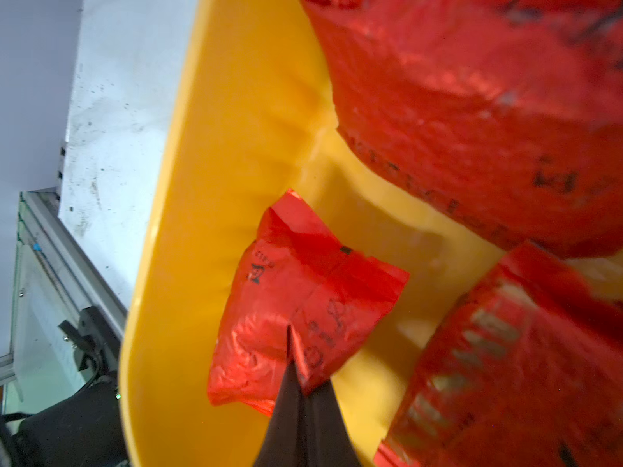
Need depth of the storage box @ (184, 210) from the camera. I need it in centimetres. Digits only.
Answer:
9.0
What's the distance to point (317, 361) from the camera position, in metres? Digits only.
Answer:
0.075
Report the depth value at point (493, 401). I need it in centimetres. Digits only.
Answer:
7.5
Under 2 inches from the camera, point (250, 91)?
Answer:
No
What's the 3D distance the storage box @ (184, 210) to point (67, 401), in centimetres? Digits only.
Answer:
22.1
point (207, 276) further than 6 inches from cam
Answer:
No
